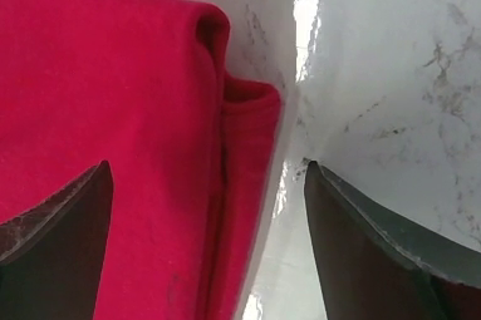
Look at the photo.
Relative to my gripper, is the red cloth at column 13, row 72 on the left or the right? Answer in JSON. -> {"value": "left"}
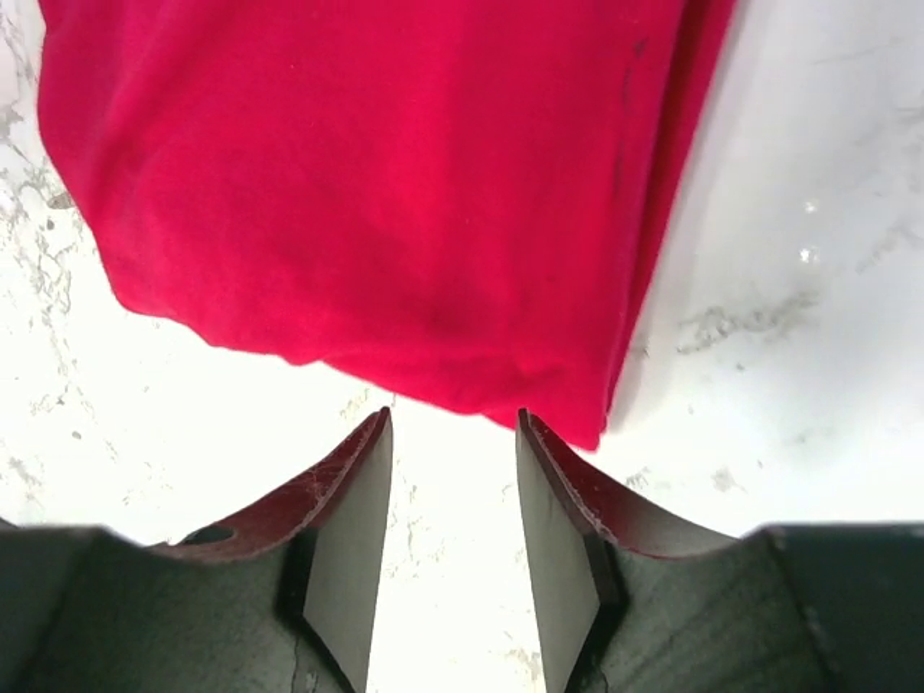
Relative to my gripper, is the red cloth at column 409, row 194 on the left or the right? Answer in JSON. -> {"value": "left"}
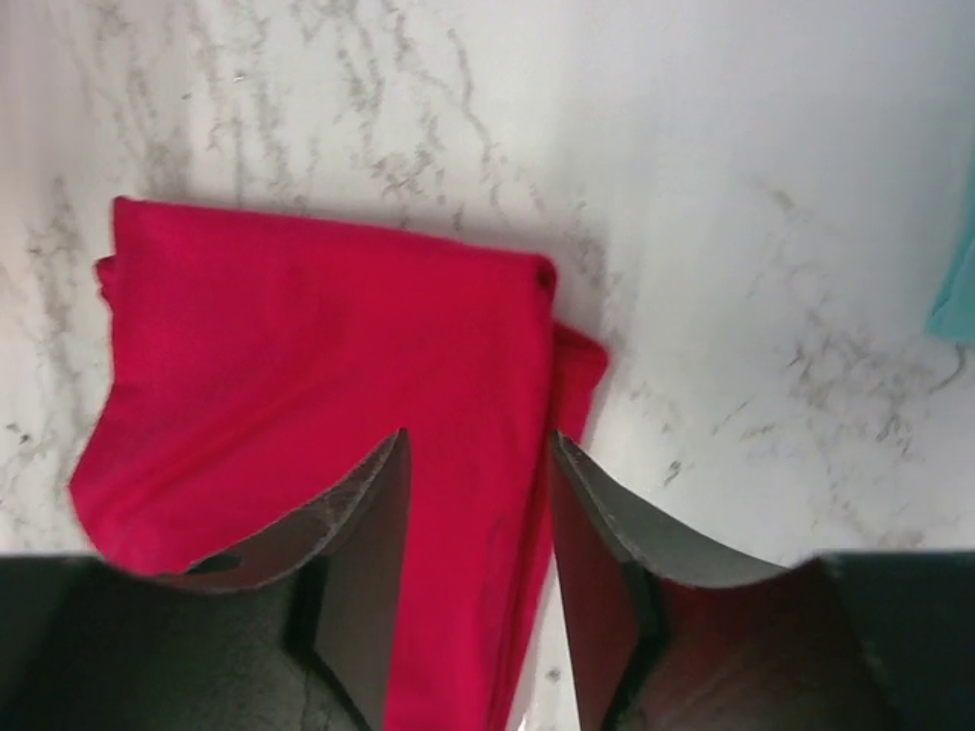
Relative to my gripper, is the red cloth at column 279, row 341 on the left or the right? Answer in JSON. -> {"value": "left"}
